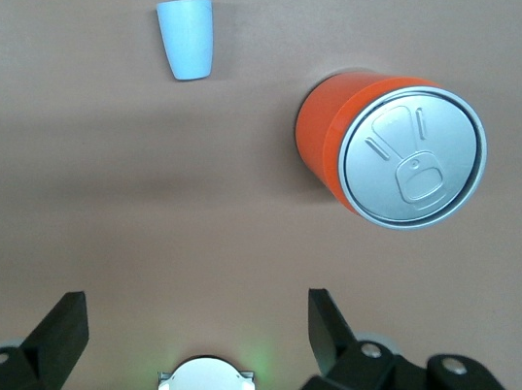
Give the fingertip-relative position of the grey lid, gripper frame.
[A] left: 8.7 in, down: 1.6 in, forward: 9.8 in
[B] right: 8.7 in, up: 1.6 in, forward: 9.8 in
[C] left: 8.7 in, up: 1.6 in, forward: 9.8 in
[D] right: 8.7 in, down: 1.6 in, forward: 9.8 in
[B] right: 8.7 in, up: 1.6 in, forward: 9.8 in
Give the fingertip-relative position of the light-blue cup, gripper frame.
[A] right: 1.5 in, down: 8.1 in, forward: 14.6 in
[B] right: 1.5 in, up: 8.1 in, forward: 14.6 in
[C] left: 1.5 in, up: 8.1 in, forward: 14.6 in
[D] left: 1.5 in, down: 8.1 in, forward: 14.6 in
[C] left: 1.5 in, up: 8.1 in, forward: 14.6 in
